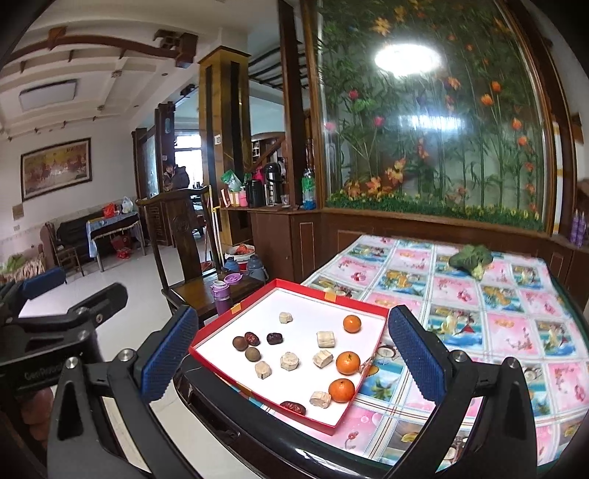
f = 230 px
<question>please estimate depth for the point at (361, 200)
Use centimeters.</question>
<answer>156.6</answer>
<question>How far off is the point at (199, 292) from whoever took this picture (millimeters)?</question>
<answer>1065</answer>
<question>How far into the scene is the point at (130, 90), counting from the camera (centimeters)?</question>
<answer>245.9</answer>
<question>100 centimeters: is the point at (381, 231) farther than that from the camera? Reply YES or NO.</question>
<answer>YES</answer>
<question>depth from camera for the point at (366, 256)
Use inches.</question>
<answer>27.9</answer>
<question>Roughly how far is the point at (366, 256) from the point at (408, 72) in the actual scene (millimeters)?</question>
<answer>1394</answer>
